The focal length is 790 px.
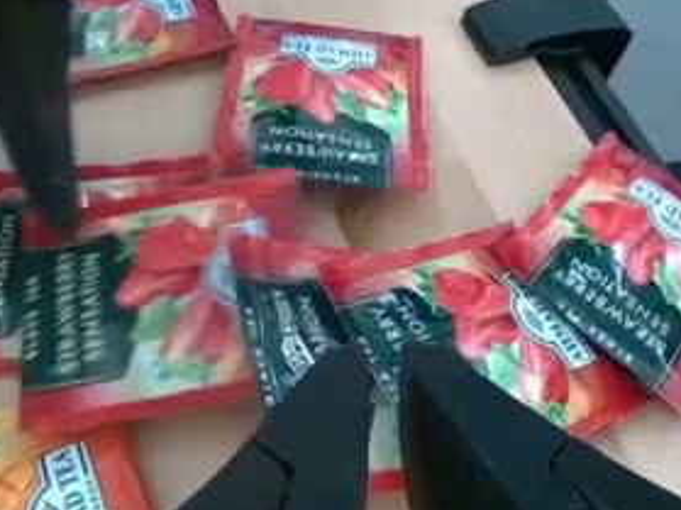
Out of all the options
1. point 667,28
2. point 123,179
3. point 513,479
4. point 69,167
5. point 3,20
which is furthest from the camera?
point 667,28

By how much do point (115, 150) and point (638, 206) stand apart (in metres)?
0.163

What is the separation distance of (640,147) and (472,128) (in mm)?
57

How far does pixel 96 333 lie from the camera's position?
0.201 meters

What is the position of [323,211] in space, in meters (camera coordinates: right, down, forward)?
(-0.005, -0.013, 0.236)

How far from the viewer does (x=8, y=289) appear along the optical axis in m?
0.211

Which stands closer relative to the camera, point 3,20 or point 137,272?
point 3,20

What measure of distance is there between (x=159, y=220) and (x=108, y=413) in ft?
0.188

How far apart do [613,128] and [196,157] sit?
0.463ft

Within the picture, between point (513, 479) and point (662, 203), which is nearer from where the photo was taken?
point (513, 479)

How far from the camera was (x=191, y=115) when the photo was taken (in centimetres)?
25.4

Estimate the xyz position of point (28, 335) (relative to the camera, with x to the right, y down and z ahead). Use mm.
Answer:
(-81, 21, 201)

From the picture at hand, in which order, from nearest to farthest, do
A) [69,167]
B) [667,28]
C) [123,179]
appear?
1. [69,167]
2. [123,179]
3. [667,28]

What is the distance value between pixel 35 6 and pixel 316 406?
6.03 inches

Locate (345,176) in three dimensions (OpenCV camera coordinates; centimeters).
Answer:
(0.1, -2.4, 24.0)

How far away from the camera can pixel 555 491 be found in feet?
0.217

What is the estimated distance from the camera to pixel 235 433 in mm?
199

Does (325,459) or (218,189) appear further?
(218,189)

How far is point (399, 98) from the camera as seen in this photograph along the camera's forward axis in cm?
26.0

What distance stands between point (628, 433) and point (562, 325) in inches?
1.26

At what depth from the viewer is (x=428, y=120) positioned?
10.31 inches

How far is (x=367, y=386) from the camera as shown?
0.092 m

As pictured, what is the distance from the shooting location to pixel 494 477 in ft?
0.229
